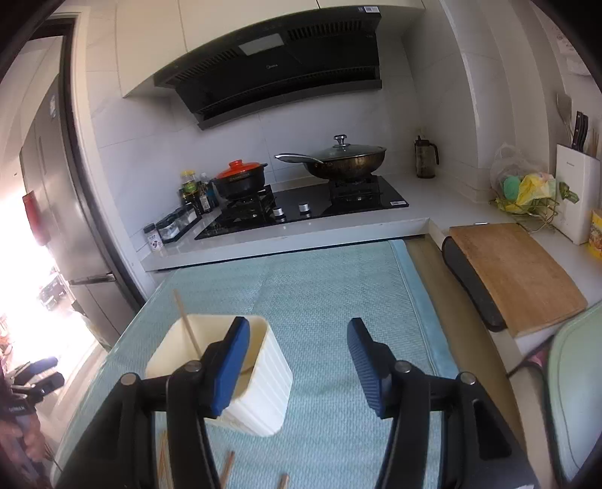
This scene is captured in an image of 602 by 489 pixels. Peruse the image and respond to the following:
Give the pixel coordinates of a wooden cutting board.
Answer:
(516, 275)

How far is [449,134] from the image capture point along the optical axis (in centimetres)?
62.8

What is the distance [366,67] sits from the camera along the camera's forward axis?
26.47 inches

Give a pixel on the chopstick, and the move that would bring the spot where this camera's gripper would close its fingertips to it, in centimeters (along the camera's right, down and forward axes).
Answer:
[186,324], offset (-16.5, 5.8, 17.9)

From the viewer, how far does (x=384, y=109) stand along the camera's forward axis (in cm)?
85.4

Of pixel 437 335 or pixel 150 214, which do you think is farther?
pixel 150 214

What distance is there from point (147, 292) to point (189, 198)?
519 millimetres

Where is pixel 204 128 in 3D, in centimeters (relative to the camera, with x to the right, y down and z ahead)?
(-45.9, -65.1, 93.9)

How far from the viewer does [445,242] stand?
43.7 cm

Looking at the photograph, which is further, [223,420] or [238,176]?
[238,176]

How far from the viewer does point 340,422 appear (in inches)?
9.79

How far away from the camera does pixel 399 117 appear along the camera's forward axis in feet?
2.814

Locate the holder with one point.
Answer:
(260,391)

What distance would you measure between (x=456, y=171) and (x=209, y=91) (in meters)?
1.060

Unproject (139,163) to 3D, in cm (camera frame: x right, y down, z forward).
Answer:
(-68.7, -42.4, 77.2)

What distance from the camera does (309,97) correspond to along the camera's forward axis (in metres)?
0.824

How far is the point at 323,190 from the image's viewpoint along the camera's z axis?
0.950 meters

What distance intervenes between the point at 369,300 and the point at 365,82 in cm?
89.7

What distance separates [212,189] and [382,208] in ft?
2.923

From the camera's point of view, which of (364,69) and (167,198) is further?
(167,198)

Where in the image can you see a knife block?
(578, 188)
